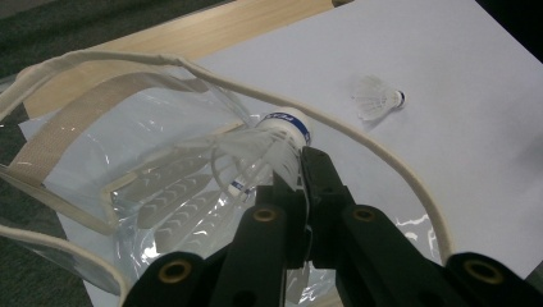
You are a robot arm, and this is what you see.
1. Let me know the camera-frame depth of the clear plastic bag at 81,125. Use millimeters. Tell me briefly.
Looks like 237 millimeters.
